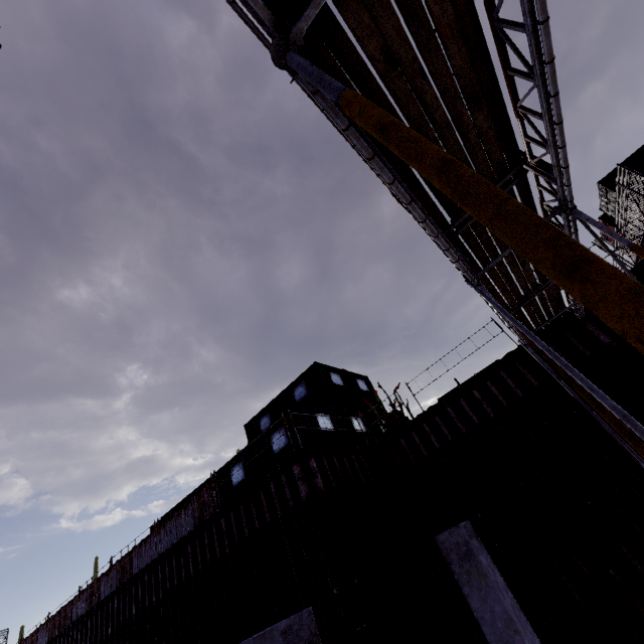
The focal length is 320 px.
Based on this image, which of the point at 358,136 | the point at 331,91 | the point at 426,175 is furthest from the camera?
the point at 358,136

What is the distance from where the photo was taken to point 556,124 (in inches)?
124

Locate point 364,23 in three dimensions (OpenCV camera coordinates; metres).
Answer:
(0.34, -2.40, 2.59)

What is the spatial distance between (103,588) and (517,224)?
27.0 m

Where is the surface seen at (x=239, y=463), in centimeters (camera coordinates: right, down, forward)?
(-358, 617, 1406)

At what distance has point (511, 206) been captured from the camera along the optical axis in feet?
2.71

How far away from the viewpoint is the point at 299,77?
217 centimetres

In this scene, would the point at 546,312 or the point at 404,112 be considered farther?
the point at 546,312

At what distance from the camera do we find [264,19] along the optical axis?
195 cm

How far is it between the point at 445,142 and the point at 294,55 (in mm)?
2421

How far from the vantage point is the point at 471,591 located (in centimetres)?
594

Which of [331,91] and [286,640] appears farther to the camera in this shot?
[286,640]

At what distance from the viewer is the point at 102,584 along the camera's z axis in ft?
61.5

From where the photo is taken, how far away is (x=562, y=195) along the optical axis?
420 centimetres

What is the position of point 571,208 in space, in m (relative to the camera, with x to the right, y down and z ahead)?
(3.31, -1.50, 4.27)

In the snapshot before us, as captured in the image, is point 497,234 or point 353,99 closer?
point 497,234

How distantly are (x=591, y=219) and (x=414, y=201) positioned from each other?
2.57 m

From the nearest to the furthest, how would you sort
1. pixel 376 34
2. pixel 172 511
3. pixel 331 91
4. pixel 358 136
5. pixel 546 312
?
pixel 331 91 < pixel 358 136 < pixel 376 34 < pixel 546 312 < pixel 172 511

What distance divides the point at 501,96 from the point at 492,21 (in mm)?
831

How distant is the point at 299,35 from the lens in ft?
6.53

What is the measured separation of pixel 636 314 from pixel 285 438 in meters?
13.2

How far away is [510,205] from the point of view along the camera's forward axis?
83 centimetres

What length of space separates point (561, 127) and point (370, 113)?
3.10 meters
